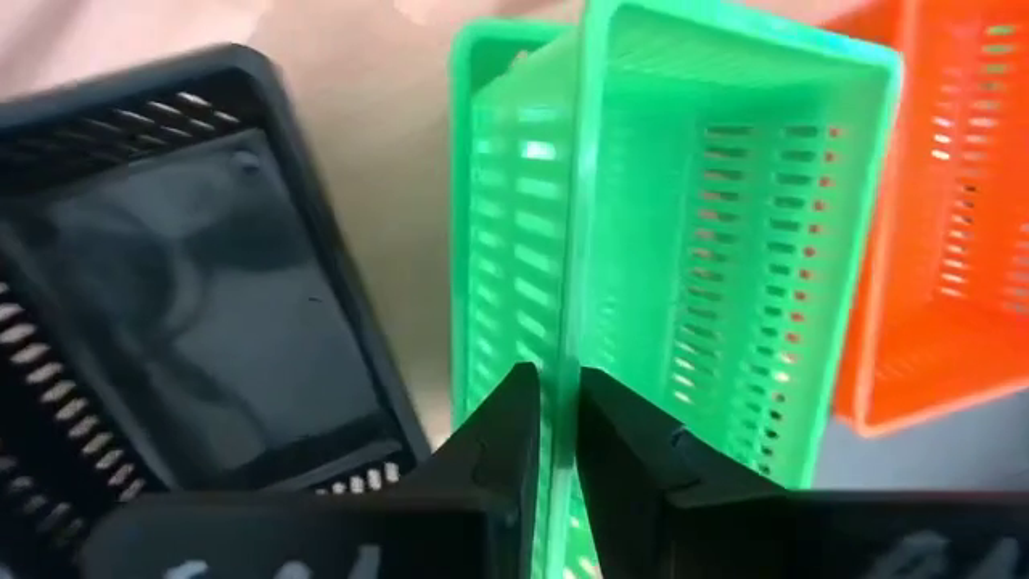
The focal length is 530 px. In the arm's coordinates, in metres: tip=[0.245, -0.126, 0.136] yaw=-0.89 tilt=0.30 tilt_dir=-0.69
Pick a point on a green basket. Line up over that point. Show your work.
Green basket: at (725, 209)
Spot straight below the gripper: (442, 242)
Error right in the image ≈ 0.091 m
Error up in the image ≈ 0.022 m
Image right, in the arm's axes = (cos(yaw), sin(yaw)) = (cos(-0.89), sin(-0.89)) = (0.629, -0.777)
Image up, in the arm's axes = (-sin(yaw), cos(yaw)) = (0.777, 0.629)
Move = error right × image right + error up × image up = 0.091 × (0.629, -0.777) + 0.022 × (0.777, 0.629) = (0.074, -0.057) m
Goal = tip + move = (0.245, -0.126) + (0.074, -0.057) = (0.319, -0.183) m
Distance to move = √(0.074² + (-0.057)²) = 0.093 m
Lined up already (within 0.02 m)? 0.093 ≥ 0.02, so no
